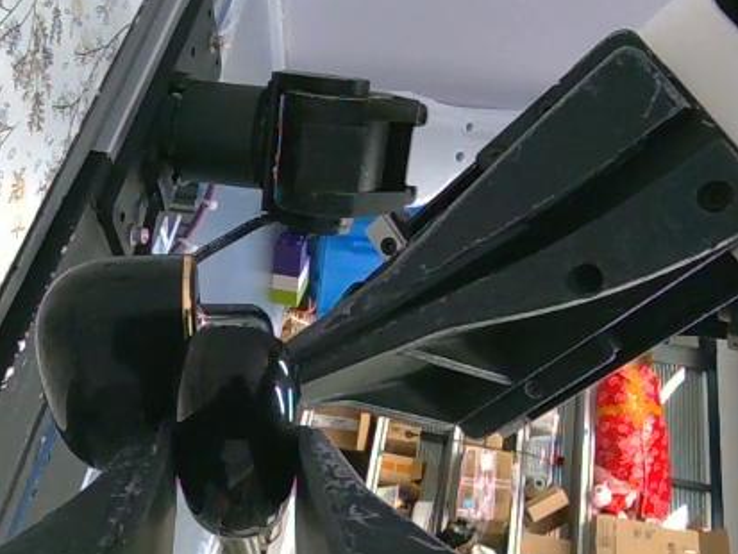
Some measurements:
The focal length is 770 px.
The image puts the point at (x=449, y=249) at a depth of nineteen centimetres.
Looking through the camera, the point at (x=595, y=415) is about four hundred sixteen centimetres away.
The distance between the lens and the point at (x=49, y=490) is thirty-eight centimetres.
